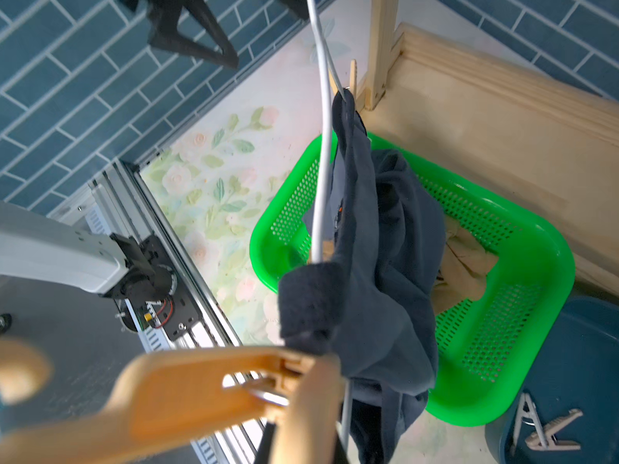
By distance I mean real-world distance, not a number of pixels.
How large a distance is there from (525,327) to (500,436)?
0.13 metres

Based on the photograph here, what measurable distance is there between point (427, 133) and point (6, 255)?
0.60 meters

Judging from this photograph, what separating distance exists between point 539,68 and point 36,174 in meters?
0.98

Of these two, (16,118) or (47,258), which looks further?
(16,118)

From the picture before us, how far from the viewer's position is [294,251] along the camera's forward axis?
47.0 cm

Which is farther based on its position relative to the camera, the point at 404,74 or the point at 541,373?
the point at 404,74

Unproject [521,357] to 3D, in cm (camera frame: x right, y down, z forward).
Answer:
(24.0, 13.3, 30.9)

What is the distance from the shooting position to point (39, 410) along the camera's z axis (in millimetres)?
451

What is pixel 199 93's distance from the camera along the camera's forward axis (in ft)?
1.97

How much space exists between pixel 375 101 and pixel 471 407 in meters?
0.48

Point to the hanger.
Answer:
(323, 160)

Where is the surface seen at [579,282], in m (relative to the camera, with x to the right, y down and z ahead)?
(0.378, 0.067, 0.392)

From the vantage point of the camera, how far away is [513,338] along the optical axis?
1.085 feet

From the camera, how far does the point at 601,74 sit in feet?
1.56

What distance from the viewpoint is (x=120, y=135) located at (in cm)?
54.2

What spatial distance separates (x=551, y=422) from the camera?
371mm

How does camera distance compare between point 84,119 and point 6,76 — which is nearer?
point 6,76

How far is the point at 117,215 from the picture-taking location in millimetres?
538
